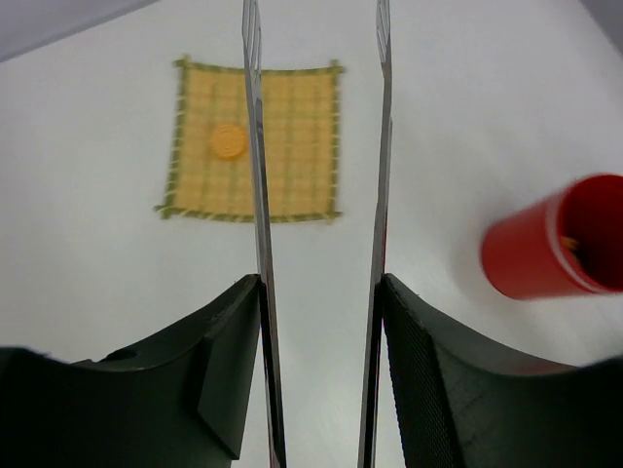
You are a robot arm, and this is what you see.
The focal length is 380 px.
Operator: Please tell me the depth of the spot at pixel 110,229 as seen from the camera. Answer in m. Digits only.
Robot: 0.470
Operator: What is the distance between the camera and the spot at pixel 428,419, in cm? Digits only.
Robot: 8.3
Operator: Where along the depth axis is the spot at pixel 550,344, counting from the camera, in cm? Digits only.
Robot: 45.1
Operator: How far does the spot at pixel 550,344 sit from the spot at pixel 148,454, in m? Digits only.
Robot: 0.505
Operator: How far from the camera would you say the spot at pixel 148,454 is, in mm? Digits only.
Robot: 62
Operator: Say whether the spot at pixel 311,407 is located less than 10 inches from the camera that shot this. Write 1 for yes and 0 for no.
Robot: 0
